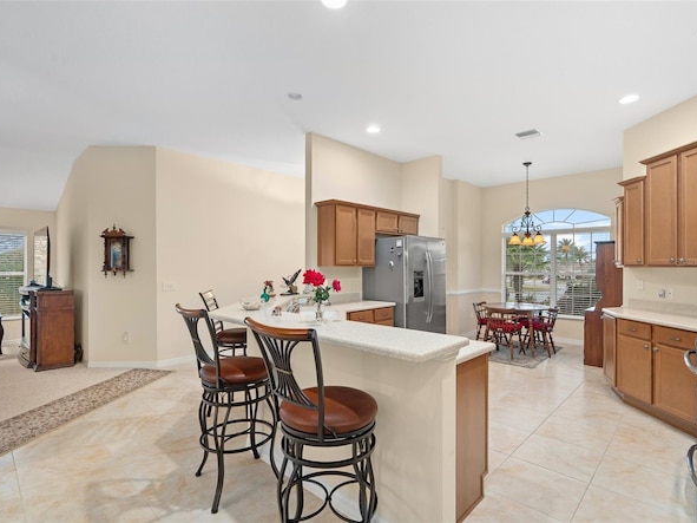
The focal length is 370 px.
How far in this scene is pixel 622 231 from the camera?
13.7 ft

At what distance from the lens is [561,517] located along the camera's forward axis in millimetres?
2046

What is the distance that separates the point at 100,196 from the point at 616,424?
6.35 metres

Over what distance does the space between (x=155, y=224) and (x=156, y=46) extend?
2716 millimetres

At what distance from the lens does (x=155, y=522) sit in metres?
1.98

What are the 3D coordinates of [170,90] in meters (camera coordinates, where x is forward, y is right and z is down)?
(3.38, -1.66, -1.59)

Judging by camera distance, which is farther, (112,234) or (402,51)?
(112,234)

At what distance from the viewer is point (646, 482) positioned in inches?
93.5

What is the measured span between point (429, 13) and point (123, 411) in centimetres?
421

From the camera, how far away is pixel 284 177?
641cm

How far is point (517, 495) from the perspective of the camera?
224 centimetres

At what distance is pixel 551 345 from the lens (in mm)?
6082

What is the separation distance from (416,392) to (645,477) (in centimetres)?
191

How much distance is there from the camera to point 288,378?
5.28 feet

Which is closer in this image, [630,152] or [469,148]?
[630,152]

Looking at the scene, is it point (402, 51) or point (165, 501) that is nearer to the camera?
point (165, 501)

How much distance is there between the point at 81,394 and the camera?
3906mm

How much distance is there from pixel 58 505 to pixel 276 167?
4826mm

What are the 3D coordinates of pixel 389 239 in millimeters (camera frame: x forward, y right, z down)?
(4923, 546, -298)

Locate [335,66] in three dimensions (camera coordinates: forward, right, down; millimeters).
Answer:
(3038, -111, -1609)

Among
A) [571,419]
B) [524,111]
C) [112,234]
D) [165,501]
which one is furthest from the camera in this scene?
[112,234]

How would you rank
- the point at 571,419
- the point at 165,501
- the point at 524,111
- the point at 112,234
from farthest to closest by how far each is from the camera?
the point at 112,234 > the point at 524,111 > the point at 571,419 > the point at 165,501

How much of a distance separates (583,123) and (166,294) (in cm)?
564
